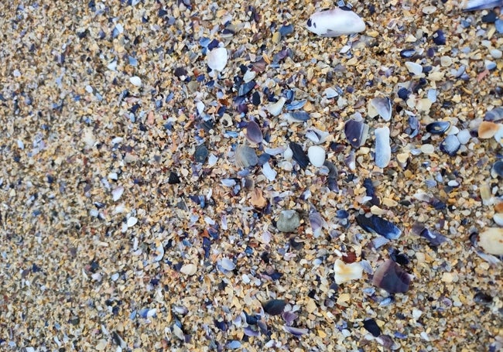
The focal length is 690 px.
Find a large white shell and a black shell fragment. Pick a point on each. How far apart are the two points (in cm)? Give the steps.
Large white shell: at (335, 23), depth ≈ 40.2 cm
Black shell fragment: at (378, 226), depth ≈ 39.2 cm
Offset in the image plane ≈ 12.0 cm
Depth offset = 40.2 - 39.2 = 1.0 cm
Straight-line distance = sqrt(offset in the image plane^2 + depth offset^2) = sqrt(12.0^2 + 1.0^2) = 12.0 cm
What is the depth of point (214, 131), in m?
0.43
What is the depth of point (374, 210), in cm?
39.3
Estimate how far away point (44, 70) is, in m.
0.49
